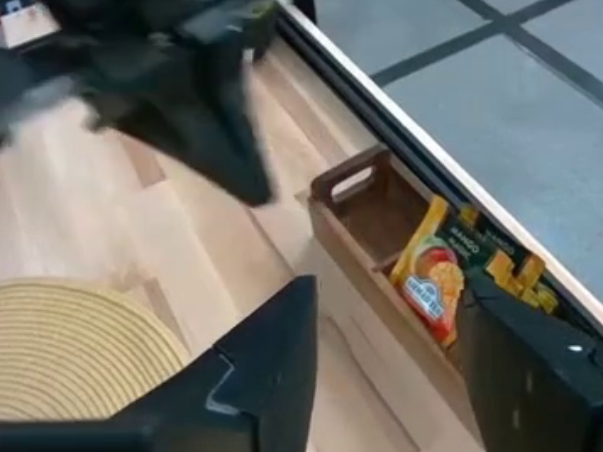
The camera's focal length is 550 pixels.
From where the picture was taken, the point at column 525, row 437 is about 7 cm away.
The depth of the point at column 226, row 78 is 23 cm.
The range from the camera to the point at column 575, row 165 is 150 cm.
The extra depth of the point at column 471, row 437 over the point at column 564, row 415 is 28 cm.
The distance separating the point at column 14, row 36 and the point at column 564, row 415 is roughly 77 cm.
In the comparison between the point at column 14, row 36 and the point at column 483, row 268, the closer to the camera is the point at column 483, row 268.
